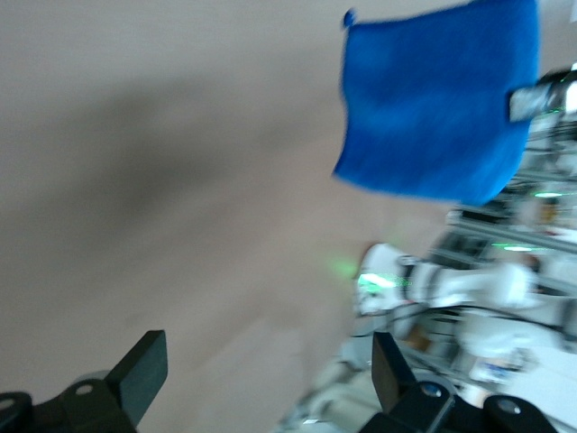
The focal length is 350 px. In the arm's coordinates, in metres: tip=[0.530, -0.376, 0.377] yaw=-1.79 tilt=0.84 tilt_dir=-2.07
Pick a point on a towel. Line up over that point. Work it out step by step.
Towel: pixel (429, 80)
Where the gripper would land: (49, 213)
Error right in the picture ~ 0.230 m
Error up in the picture ~ 0.132 m
Picture right, in the arm's axes = (cos(yaw), sin(yaw)) = (cos(-1.79), sin(-1.79)) = (-0.217, -0.976)
Picture up, in the arm's axes = (-sin(yaw), cos(yaw)) = (0.976, -0.217)
Move = error right * picture right + error up * picture up = 0.230 * (-0.217, -0.976) + 0.132 * (0.976, -0.217) = (0.079, -0.253) m
New position = tip + move = (0.530, -0.376) + (0.079, -0.253) = (0.609, -0.629) m
Distance to move = sqrt(0.079**2 + (-0.253)**2) = 0.265 m
Lined up before the move (within 0.02 m)? 0.265 >= 0.02, so no
